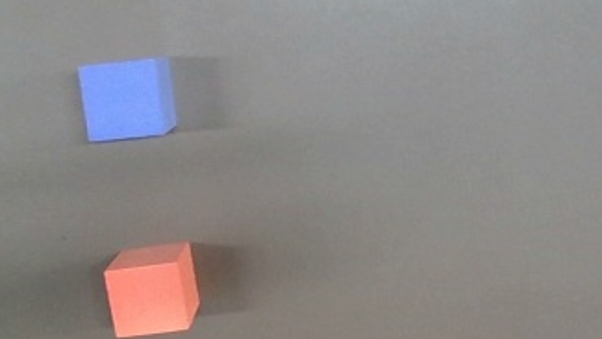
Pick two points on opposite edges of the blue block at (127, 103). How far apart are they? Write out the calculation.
Physical span ≈ 5.9 cm
Endpoints: (123, 62), (132, 138)
Span in the image = √((132 − 123)² + (138 − 62)²) = 77 px
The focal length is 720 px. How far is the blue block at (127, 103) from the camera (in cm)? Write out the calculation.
Distance = focal length × physical span / span in the image = 720 × 5.9 / 77 = 55.2 cm
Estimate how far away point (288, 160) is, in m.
0.63
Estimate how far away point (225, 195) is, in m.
0.64
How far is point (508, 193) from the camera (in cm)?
64.2
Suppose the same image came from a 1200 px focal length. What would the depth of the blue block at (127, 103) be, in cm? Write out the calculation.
Distance = focal length × physical span / span in the image = 1200 × 5.9 / 77 = 91.9 cm
